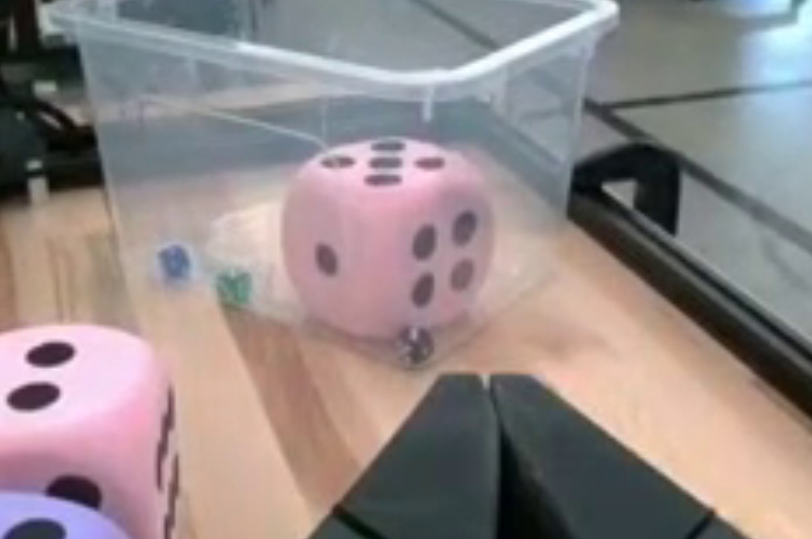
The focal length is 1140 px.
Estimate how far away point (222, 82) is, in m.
0.53
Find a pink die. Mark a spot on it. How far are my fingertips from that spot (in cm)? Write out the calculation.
Where the fingertips would meet: pixel (490, 417), depth ≈ 10.9 cm
Pink die: pixel (390, 208), depth ≈ 52.2 cm
Ahead = object depth - fingertip depth = 52.2 - 10.9 = 41.3 cm
Right of the fingertips ≈ -0.6 cm
Down from the fingertips ≈ -2.6 cm
Distance = √(ahead² + right² + down²) = √(41.3² + (-0.6)² + (-2.6)²) = 41.4 cm
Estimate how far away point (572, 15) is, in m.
0.60
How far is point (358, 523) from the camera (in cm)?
7.3
